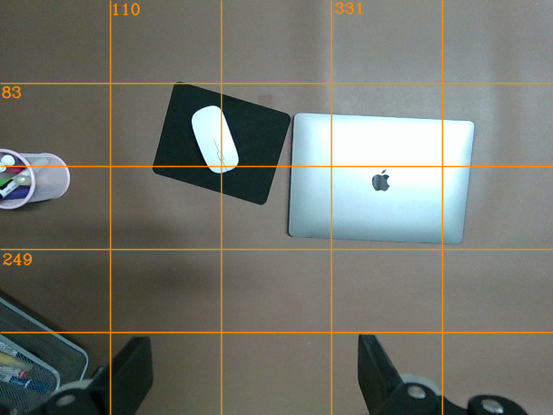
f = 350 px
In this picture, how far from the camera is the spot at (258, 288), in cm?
Approximately 63.7 cm
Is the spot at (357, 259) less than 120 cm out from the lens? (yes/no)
Yes
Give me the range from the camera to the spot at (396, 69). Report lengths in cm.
Approximately 58.4 cm
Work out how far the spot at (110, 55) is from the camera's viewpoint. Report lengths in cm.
Approximately 59.9 cm
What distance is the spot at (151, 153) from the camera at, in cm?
Approximately 61.6 cm
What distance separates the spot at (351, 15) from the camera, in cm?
Approximately 57.7 cm
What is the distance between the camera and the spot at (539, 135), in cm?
Approximately 58.7 cm
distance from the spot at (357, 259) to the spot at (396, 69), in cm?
Approximately 32.9 cm
